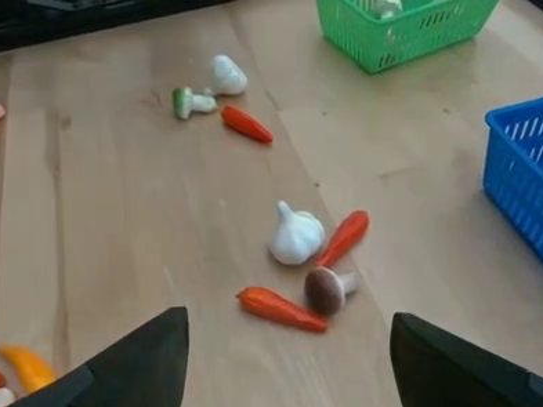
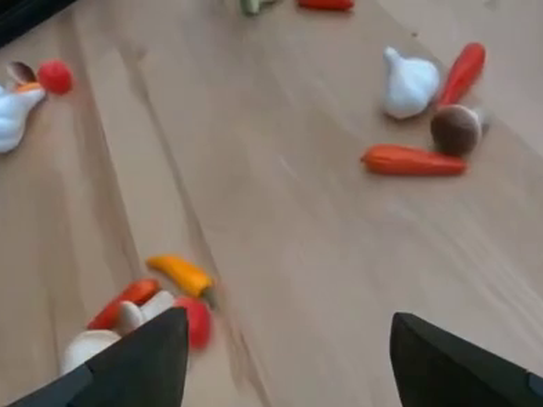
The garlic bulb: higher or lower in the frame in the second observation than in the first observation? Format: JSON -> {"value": "higher"}
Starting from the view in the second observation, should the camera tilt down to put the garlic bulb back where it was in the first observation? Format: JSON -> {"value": "no"}
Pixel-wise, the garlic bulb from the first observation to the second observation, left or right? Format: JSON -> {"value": "right"}
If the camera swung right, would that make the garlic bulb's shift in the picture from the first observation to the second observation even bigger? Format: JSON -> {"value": "no"}
